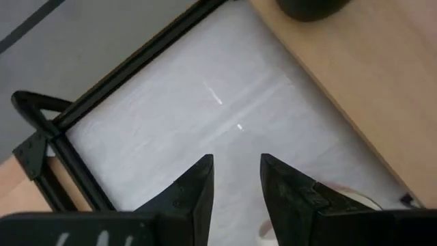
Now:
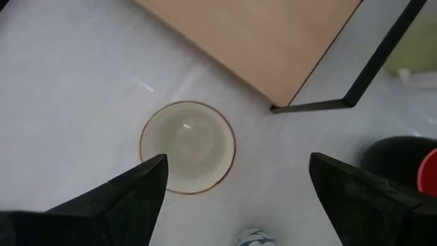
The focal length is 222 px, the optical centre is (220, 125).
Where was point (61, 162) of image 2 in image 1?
hidden
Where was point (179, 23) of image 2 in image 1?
[339, 94]
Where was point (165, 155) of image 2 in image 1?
on the gripper
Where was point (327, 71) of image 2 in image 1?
out of view
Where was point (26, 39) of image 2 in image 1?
[189, 69]
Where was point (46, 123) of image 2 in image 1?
[182, 144]
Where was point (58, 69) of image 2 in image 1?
[206, 101]
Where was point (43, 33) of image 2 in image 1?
[204, 67]
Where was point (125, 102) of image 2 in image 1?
[255, 147]
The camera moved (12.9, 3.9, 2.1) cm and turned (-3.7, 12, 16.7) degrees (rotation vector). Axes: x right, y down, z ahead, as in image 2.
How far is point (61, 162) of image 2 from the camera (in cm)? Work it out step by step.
Same point in image 1: hidden, so can't triangulate
Depth ≈ 32.2 cm
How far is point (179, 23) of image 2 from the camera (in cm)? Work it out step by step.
Same point in image 1: (339, 94)
Lens distortion: small
Without the rotation = (339, 94) rotated by (3.7, -12, -16.7) degrees = (272, 58)
Parallax in x = 272 - 179 = 93 px
Pixels from centre = 272 - 220 = 52 px
Depth = (focal length · move right - pixels from centre · move ahead) / parallax = (222 · 12.9 - 52 · 2.1) / 93 = (2863.8 - 109.2) / 93 = 2754.6 / 93 = 29.6 cm
